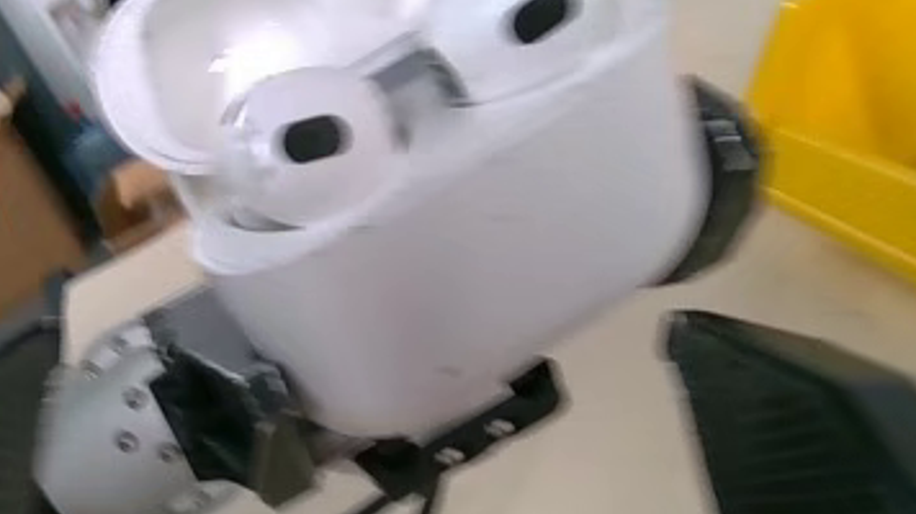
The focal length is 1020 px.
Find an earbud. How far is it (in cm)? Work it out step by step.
Location: (312, 142)
Endpoints: (220, 174), (388, 118)
Size in pixels = sqrt((388 - 220)**2 + (174 - 118)**2) = 177 px
Actual size ~ 2.0 cm
Distance = focal length * actual size / size in pixels = 1020 * 2.0 / 177 = 11.5 cm
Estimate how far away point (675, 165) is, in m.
0.11
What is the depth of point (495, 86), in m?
0.11
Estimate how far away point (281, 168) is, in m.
0.11
